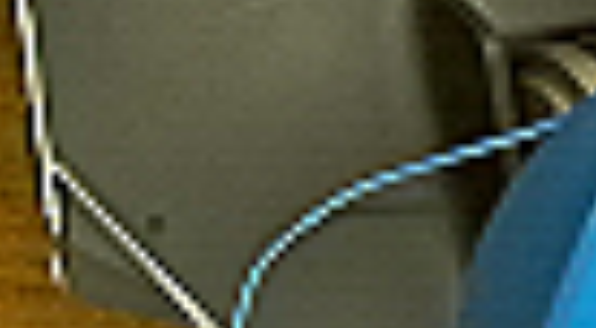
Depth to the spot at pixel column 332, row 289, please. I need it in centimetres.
40.4 centimetres

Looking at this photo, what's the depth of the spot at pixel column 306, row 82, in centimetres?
41.4 centimetres

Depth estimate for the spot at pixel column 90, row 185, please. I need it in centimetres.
39.7 centimetres

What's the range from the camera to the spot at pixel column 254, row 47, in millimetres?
413 millimetres

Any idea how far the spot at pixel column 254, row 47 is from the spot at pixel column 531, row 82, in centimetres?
14.4 centimetres

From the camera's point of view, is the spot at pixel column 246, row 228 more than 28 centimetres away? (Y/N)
Y

